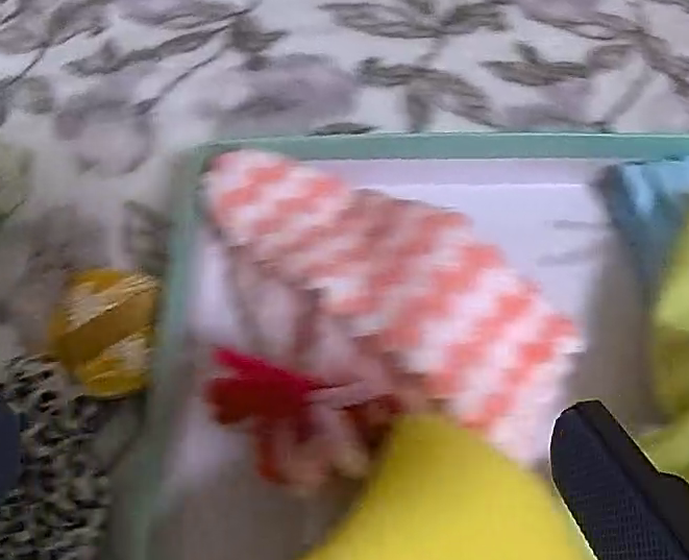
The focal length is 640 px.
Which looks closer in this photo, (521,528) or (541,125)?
(521,528)

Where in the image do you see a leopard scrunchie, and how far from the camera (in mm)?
(45, 511), 192 mm

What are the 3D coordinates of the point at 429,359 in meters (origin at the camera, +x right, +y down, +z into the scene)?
(0.025, 0.023, 0.184)

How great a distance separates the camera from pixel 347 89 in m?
0.293

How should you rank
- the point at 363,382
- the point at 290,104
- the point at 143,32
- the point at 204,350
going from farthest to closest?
1. the point at 143,32
2. the point at 290,104
3. the point at 204,350
4. the point at 363,382

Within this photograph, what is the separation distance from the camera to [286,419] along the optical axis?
0.187 meters

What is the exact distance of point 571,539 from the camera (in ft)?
0.537

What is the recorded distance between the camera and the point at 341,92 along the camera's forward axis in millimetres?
292

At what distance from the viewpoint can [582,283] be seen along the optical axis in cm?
24.1

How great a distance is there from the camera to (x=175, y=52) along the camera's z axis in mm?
310

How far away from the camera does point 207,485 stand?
0.215 meters

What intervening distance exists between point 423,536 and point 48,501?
12.4cm

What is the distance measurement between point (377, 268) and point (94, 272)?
0.371 feet

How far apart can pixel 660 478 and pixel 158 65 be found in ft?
0.981

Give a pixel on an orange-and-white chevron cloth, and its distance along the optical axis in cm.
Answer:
(404, 282), 19.8 cm

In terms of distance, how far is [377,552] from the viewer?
0.157 meters

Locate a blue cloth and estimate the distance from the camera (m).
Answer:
[656, 176], 0.236 m

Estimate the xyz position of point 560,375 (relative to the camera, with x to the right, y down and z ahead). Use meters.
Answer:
(0.079, 0.036, 0.226)

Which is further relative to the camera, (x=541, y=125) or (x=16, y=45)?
(x=16, y=45)

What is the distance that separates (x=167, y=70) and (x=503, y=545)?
0.869 ft

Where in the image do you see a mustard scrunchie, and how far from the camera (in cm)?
[102, 327], 22.6 cm
